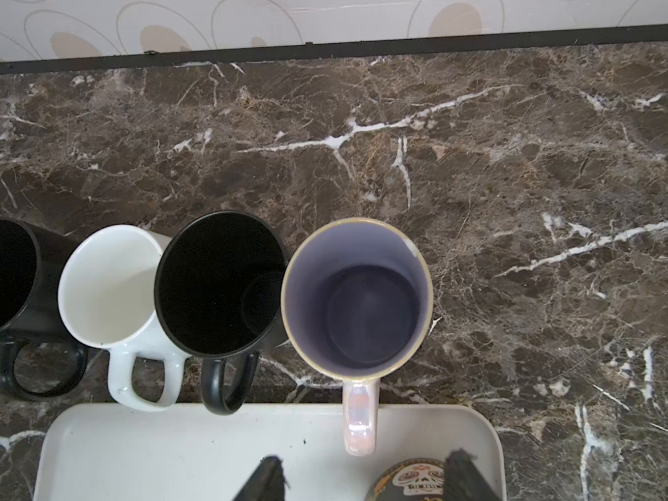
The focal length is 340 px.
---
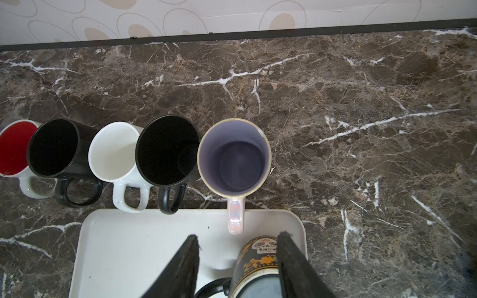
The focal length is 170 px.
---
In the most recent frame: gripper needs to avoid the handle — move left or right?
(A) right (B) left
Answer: A
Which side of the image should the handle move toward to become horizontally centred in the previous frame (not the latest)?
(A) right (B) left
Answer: A
